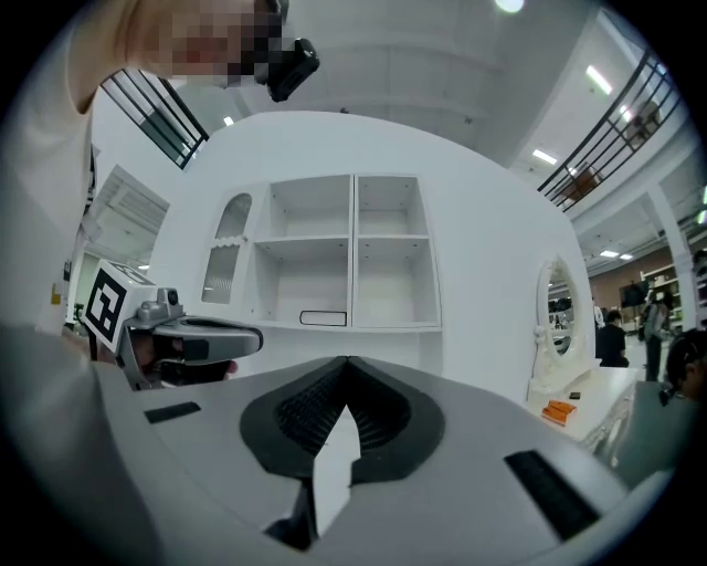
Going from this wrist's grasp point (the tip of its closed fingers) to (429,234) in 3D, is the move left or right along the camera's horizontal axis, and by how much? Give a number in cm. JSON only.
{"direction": "right", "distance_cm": 28.6}

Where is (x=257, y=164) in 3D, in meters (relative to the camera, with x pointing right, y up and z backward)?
(-0.741, 0.906, -1.067)

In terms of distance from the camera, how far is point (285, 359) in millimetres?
734

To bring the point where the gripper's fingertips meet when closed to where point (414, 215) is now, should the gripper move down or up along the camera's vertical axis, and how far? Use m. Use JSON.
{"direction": "up", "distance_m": 0.341}

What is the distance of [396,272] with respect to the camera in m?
0.78

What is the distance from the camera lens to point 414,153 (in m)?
0.99

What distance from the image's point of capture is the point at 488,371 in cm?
62.1

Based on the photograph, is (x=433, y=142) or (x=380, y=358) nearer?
(x=380, y=358)

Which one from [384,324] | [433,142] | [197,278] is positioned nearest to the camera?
[384,324]

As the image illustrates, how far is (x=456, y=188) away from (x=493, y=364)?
103.5 cm

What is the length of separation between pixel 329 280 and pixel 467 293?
2.254 ft

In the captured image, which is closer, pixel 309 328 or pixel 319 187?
pixel 309 328

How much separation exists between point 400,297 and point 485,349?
20.13 inches

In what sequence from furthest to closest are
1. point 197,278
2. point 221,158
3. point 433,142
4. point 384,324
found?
point 221,158 → point 433,142 → point 197,278 → point 384,324

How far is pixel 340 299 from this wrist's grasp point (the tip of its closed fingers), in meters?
0.67

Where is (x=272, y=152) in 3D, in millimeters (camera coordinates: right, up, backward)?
(-649, 1035, -1096)

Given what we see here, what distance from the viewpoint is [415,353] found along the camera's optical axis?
0.69m

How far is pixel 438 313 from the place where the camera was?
1.614 feet

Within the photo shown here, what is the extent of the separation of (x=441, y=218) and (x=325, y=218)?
2.128 feet

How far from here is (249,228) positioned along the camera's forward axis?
0.62 m

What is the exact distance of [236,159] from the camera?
1123 millimetres

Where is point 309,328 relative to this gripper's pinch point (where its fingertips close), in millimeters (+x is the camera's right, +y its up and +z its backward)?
(-127, -108, -409)

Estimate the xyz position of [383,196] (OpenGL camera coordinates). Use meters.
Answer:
(0.158, 0.405, -0.763)

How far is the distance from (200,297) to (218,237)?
0.29 meters

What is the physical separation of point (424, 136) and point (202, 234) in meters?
1.78

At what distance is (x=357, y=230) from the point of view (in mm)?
589
